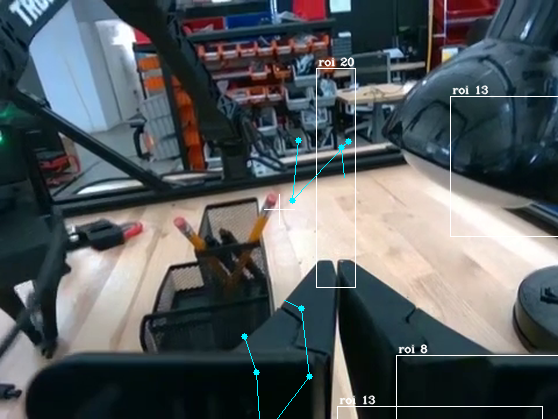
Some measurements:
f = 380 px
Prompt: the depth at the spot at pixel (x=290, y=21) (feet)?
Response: 6.9

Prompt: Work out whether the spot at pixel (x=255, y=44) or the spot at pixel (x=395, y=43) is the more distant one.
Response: spot at pixel (x=395, y=43)

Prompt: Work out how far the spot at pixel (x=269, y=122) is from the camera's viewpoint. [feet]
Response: 7.5

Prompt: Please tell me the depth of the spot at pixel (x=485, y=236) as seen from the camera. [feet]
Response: 1.4

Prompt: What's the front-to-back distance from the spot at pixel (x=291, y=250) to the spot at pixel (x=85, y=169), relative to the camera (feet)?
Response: 10.3

